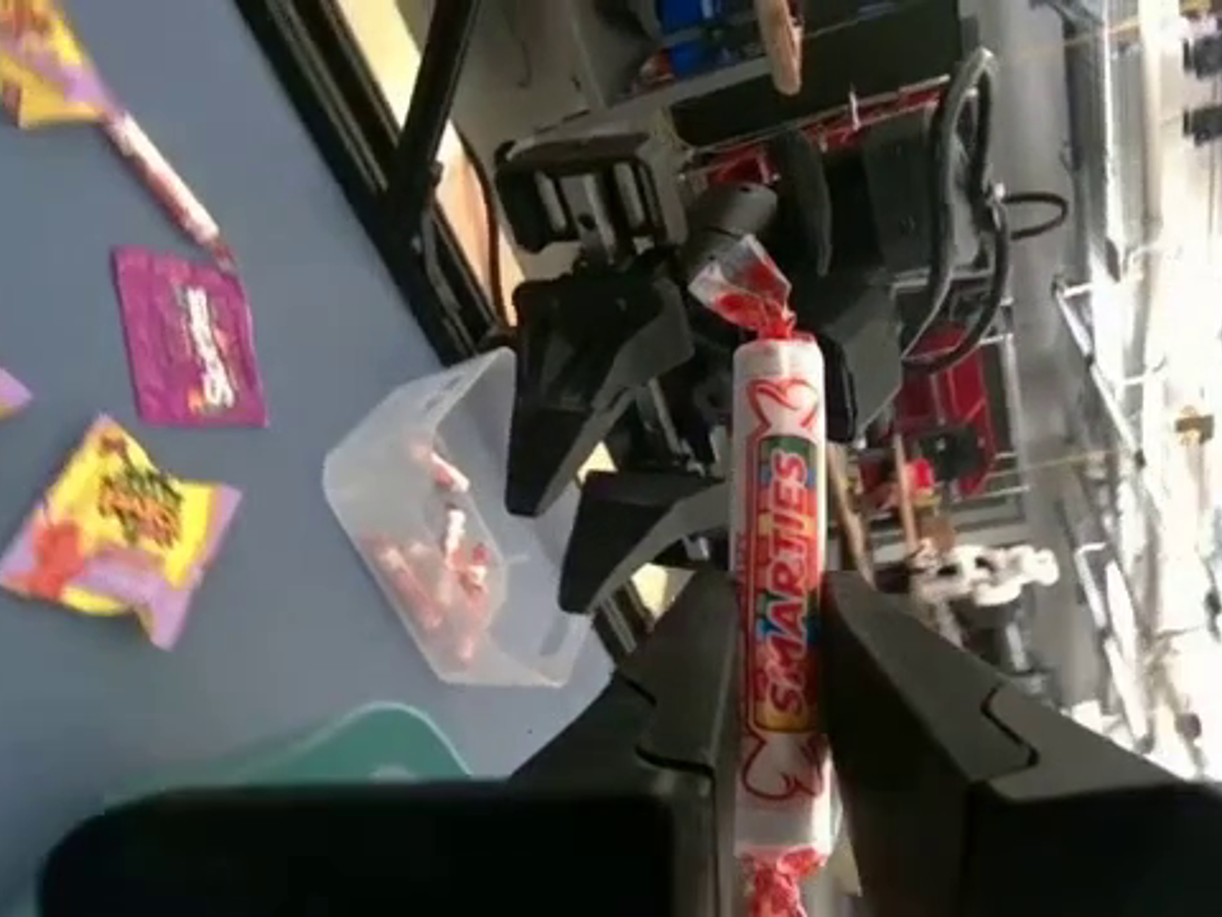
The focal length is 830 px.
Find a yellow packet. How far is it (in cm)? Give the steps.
Position in the image: (115, 546)
Edges: (81, 611), (154, 466)
Apparent size = √((154 − 81)² + (611 − 466)²) = 162 px
True size ≈ 6.5 cm
Distance from the camera = focal length × true size ÷ apparent size = 830 × 6.5 ÷ 162 = 33.3 cm
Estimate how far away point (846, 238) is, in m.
0.31
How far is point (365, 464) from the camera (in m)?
0.46
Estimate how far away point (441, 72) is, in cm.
48.7
